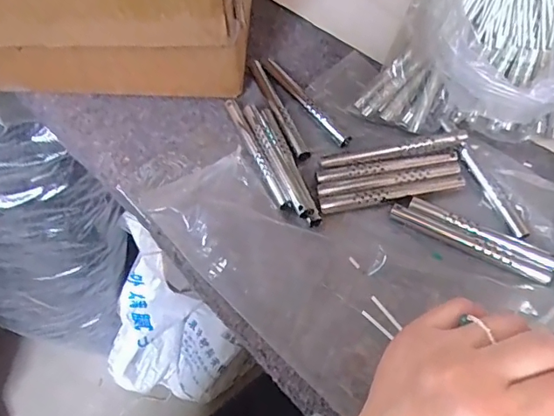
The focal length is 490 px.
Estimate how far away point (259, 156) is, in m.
0.37
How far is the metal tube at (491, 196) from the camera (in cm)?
35.4
